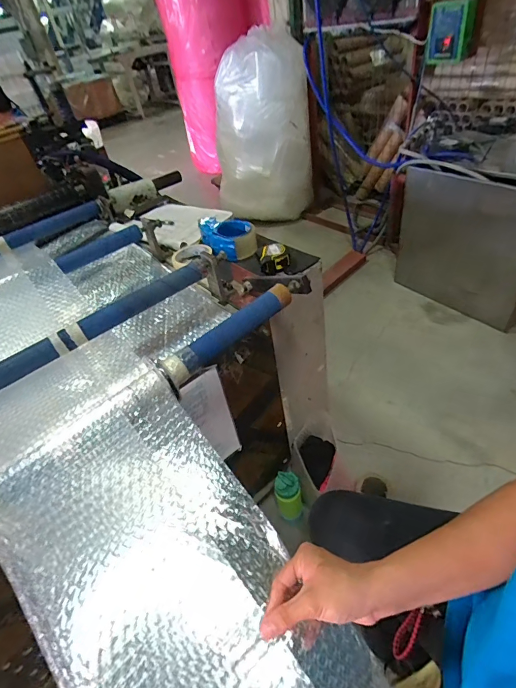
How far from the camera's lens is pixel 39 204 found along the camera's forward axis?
105.4cm

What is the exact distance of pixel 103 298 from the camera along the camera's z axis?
813 millimetres

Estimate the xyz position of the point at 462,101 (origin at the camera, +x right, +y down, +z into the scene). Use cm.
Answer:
(104.8, -124.0, 191.2)

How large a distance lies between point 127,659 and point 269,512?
2.728 feet

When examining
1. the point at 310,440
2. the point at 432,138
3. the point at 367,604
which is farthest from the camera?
the point at 432,138

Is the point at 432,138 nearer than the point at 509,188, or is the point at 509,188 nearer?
the point at 509,188

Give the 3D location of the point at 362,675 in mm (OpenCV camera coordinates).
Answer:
(98, 310, 351)

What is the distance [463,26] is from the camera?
4.688 ft

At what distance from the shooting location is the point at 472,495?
1.127 m

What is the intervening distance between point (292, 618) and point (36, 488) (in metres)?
0.293

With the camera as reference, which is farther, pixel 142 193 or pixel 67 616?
pixel 142 193

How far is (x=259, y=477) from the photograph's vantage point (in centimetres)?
107.1

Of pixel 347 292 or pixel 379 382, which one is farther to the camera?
pixel 347 292

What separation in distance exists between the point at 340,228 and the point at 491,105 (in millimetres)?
935

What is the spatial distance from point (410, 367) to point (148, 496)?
132.4 cm

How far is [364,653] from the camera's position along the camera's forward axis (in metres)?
0.357

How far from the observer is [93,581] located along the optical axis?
1.189 feet

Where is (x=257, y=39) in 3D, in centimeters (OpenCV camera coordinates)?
(-0.4, -162.6, 200.0)

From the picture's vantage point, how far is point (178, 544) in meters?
0.393

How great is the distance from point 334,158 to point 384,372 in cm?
166.2

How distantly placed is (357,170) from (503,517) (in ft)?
8.797

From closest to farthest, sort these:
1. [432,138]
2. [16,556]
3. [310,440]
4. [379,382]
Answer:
1. [16,556]
2. [310,440]
3. [379,382]
4. [432,138]

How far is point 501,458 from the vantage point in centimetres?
118.4
